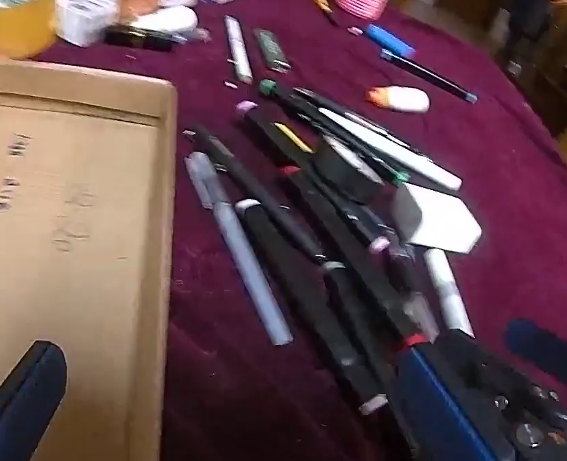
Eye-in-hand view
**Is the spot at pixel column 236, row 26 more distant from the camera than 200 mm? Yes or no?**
Yes

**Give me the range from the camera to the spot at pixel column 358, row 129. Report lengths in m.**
0.372 m

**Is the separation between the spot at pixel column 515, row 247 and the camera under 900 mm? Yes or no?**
Yes

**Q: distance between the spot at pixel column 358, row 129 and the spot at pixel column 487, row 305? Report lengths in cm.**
19.0 cm

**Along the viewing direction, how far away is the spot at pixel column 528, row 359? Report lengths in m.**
0.185 m

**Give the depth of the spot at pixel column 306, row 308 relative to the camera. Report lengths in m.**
0.229 m

